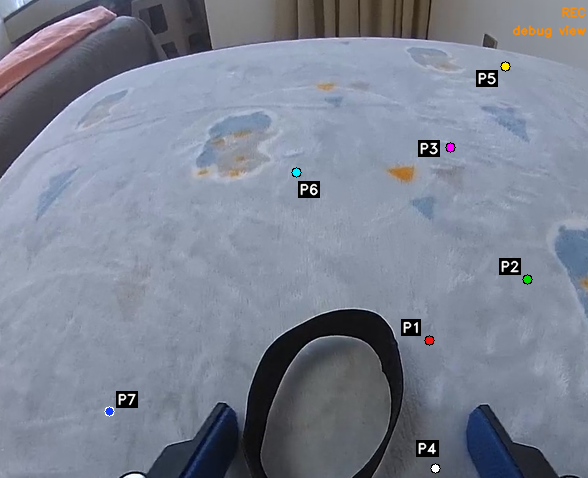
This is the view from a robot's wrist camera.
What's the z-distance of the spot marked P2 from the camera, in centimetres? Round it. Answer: 14 cm
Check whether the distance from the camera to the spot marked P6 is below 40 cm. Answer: Yes
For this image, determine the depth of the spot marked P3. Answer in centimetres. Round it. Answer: 21 cm
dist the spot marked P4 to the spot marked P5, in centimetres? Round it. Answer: 41 cm
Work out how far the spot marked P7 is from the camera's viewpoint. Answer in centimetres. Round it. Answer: 12 cm
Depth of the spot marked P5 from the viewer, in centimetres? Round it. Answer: 34 cm
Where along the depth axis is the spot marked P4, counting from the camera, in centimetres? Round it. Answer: 9 cm
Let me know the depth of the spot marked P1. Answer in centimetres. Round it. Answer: 13 cm
